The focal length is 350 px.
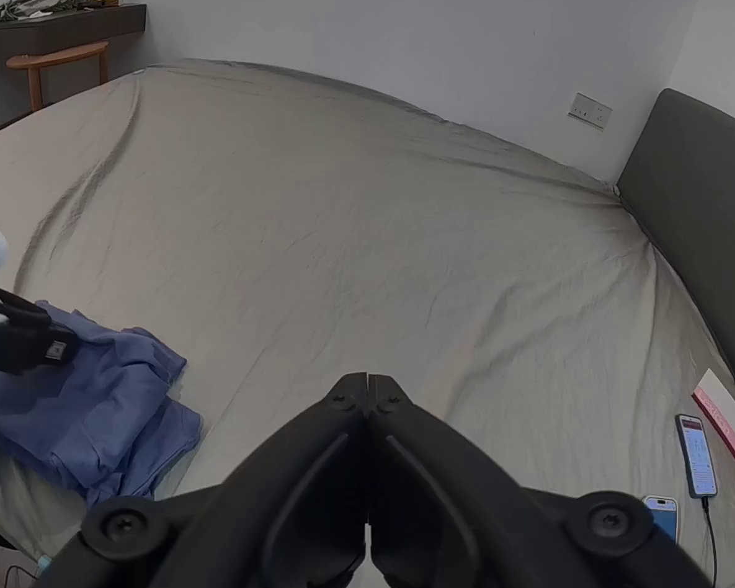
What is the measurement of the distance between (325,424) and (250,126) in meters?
0.89

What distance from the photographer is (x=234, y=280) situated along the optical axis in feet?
1.50

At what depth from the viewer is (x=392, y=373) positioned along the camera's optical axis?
0.42 meters

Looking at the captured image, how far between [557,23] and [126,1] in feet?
6.38

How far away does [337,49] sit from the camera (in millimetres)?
1125

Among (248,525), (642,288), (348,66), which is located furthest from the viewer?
(348,66)

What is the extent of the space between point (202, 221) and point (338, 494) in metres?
0.53

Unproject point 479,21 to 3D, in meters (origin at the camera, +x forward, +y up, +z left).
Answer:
(0.958, 0.954, -0.415)

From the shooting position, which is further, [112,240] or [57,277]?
[112,240]

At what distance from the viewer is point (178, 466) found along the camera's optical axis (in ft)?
0.93

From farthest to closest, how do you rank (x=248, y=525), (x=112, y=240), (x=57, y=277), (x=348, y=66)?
1. (x=348, y=66)
2. (x=112, y=240)
3. (x=57, y=277)
4. (x=248, y=525)

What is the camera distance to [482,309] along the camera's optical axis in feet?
1.75

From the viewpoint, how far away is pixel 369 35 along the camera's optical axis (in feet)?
3.50

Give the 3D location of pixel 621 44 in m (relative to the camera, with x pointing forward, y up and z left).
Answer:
(0.864, 0.886, -0.984)

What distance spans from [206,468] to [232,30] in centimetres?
154.8

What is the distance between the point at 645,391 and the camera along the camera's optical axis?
0.48 metres

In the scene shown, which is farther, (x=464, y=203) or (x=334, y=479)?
(x=464, y=203)

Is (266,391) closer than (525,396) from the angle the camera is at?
Yes

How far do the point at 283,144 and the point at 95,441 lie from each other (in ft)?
2.36

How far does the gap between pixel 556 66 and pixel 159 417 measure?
4.918 ft

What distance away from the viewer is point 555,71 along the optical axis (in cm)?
101.6

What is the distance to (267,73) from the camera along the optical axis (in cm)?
118.5

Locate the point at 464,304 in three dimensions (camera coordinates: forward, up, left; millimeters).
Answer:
(532, -18, -149)
